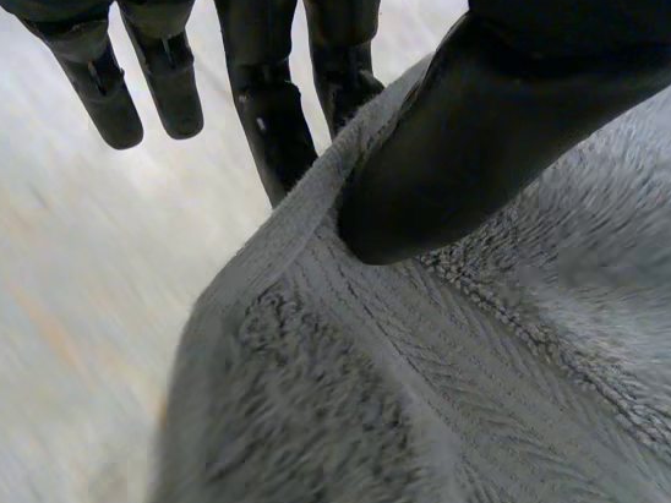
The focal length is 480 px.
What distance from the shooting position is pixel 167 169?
1.968 ft

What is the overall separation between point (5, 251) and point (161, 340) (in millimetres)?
211

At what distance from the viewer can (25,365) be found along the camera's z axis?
49.7cm

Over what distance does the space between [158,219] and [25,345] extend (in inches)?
7.84

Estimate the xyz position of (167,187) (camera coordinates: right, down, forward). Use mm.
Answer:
(-208, -78, 591)

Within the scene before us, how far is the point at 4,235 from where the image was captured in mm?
546

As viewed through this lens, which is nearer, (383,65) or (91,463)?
(91,463)

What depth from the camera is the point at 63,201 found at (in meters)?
0.569

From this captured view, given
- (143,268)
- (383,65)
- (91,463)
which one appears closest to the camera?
(91,463)

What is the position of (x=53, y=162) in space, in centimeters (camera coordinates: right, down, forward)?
(-34.8, -11.0, 58.5)

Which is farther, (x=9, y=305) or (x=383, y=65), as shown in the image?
(x=383, y=65)

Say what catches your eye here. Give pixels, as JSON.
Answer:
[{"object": "towel", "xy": [445, 403]}]

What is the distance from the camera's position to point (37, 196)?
0.568m

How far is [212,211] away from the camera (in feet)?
1.928

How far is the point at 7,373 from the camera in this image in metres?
0.493

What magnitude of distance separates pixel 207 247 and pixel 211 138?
0.151 metres

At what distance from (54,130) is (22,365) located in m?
0.294

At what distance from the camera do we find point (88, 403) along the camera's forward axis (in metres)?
0.492
